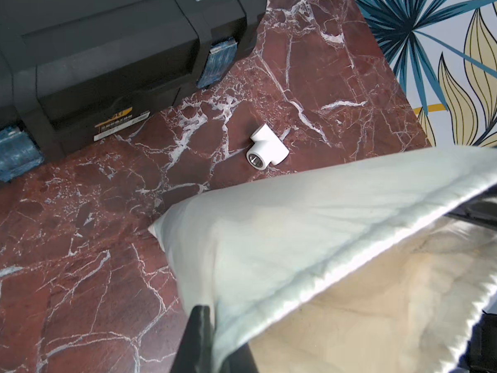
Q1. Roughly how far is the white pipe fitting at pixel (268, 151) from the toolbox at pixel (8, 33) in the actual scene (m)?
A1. Approximately 0.352 m

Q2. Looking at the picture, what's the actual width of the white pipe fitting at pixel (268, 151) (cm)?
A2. Approximately 6.2 cm

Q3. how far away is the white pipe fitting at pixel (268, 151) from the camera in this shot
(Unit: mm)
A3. Approximately 451 mm

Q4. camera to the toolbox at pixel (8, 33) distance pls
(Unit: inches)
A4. Approximately 8.8 in

